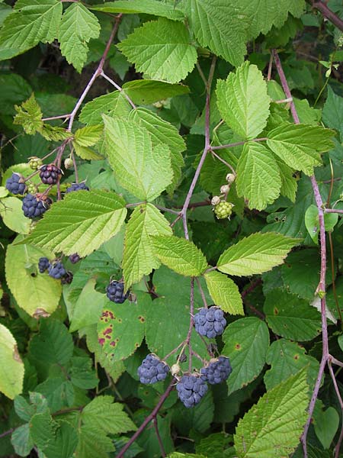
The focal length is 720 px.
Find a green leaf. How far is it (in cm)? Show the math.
Location: (80, 222)
Edges: (25, 242), (124, 204)
Span in pixels = sqrt((124 - 25)^2 + (242 - 204)^2) = 106 px
Real span ≈ 5.7 cm
Depth = focal length * real span / span in pixels = 720 * 5.7 / 106 = 38.7 cm
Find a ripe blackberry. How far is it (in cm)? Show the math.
Location: (190, 390)
Edges: (185, 406), (196, 375)
Span in pixels = sqrt((196 - 185)^2 + (406 - 375)^2) = 33 px
Real span ≈ 1.7 cm
Depth = focal length * real span / span in pixels = 720 * 1.7 / 33 = 37.1 cm
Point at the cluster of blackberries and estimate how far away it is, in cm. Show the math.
Location: (55, 270)
Edges: (38, 260), (72, 280)
Span in pixels = sqrt((72 - 38)^2 + (280 - 260)^2) = 39 px
Real span ≈ 2.6 cm
Depth = focal length * real span / span in pixels = 720 * 2.6 / 39 = 48.0 cm
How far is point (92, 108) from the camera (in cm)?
44.3
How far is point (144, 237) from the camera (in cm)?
39.0
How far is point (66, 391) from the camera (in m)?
0.56
